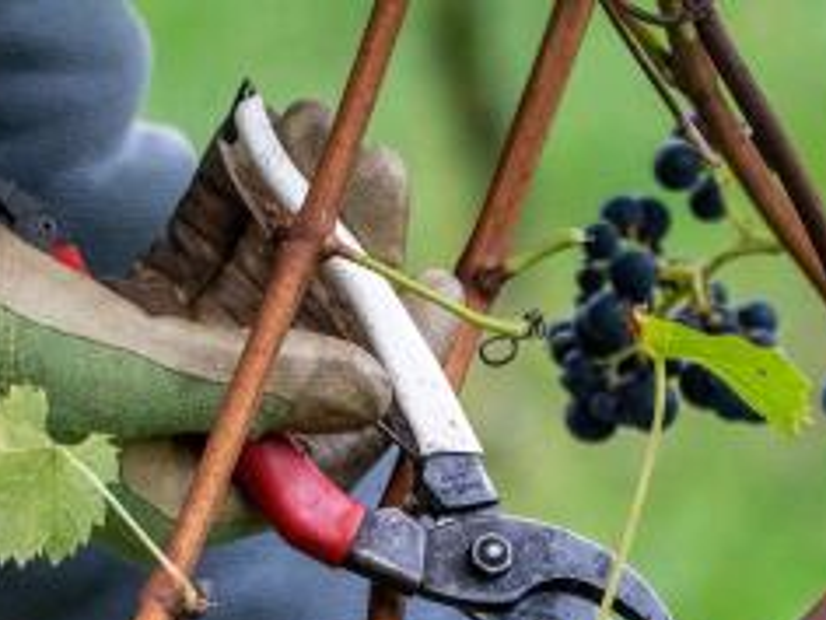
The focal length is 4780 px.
Measured in 3D, the distance from the work glove at (173, 334) to the pruning shears at (453, 488) is 0.09 meters.
The depth of the pruning shears at (453, 488) is 1.29 meters.
The estimated depth of pixel (281, 362) from the camera is 1.26 meters.
